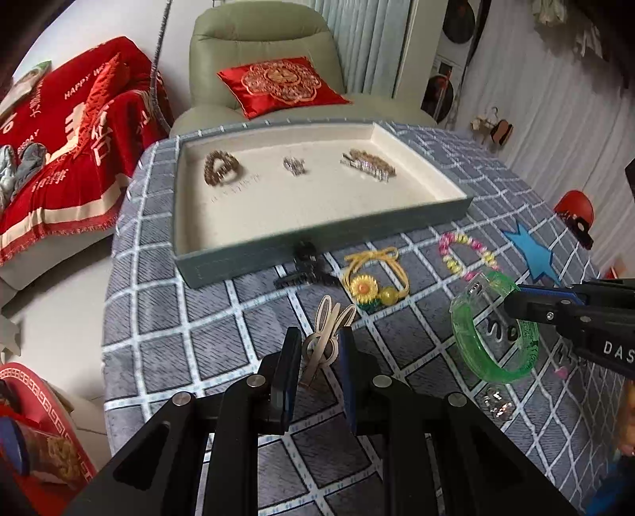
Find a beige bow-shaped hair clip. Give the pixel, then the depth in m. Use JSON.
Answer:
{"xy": [331, 318], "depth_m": 0.141}

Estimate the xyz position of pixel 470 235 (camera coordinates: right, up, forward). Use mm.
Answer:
(170, 41, 237)

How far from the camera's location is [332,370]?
0.139 metres

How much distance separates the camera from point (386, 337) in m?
0.155

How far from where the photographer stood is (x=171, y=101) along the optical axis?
3.202 feet

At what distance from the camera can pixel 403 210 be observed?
0.189 meters

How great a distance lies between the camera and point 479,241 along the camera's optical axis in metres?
0.233

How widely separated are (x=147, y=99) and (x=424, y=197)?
0.838 meters

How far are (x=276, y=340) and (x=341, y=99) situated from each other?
97.5 cm

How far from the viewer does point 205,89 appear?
29.35 inches

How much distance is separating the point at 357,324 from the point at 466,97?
8.790 ft

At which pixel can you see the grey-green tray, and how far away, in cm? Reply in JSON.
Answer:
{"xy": [318, 238], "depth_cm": 17.5}

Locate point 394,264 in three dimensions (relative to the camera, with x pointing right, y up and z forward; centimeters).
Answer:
(6.0, 0.6, 19.3)

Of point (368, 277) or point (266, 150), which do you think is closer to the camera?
point (368, 277)

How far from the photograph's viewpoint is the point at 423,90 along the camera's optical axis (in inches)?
42.33

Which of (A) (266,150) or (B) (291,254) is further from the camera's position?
(A) (266,150)

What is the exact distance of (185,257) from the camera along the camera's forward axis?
5.36 inches

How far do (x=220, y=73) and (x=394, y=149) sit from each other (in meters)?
0.924

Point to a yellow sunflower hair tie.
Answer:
(365,288)

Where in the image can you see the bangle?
[468, 337]

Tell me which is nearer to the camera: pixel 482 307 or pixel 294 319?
pixel 294 319
